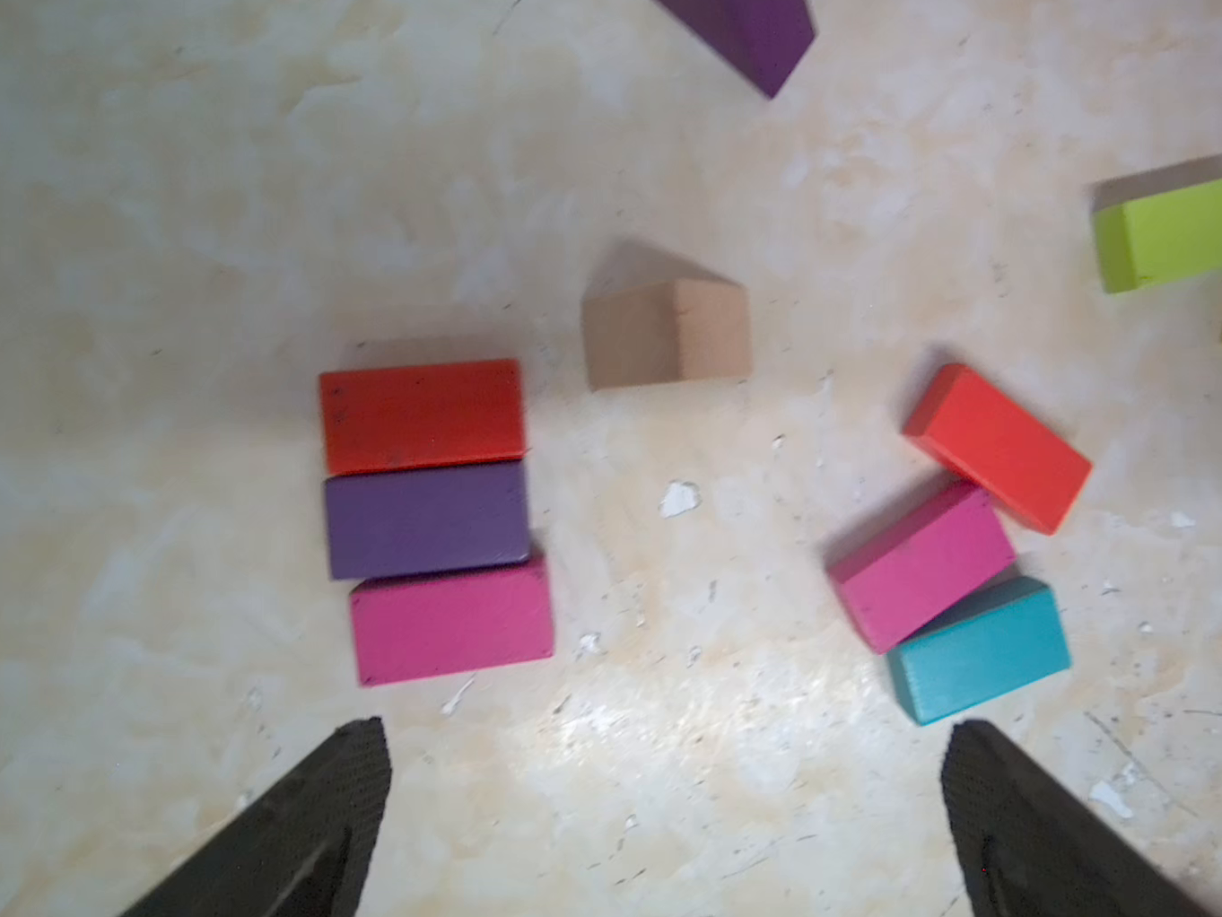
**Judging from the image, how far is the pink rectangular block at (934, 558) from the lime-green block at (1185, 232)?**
About 14.3 cm.

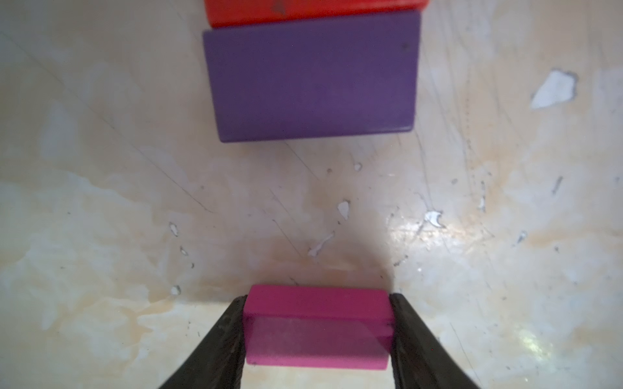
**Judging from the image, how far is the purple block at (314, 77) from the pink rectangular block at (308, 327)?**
About 8.1 cm.

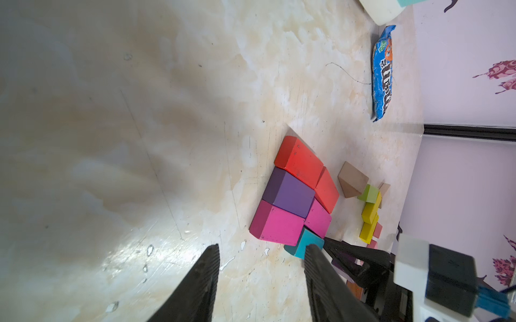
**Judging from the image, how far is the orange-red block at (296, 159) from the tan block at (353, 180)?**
About 14.4 cm.

